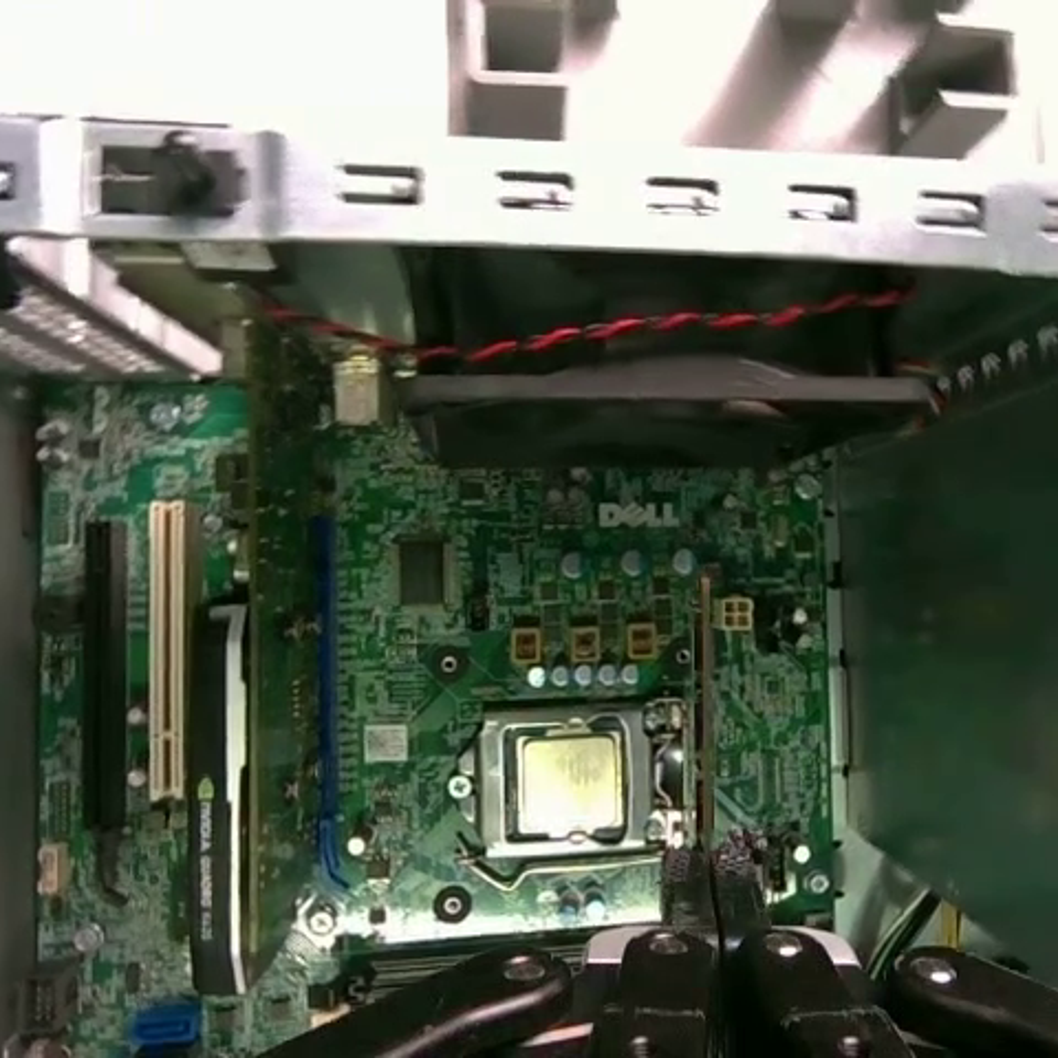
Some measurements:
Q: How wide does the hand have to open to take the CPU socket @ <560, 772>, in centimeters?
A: 5.9cm
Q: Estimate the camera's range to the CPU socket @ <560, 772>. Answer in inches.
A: 10.8in
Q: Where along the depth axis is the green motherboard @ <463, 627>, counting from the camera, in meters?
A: 0.277m
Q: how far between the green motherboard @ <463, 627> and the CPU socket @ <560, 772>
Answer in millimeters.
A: 55mm
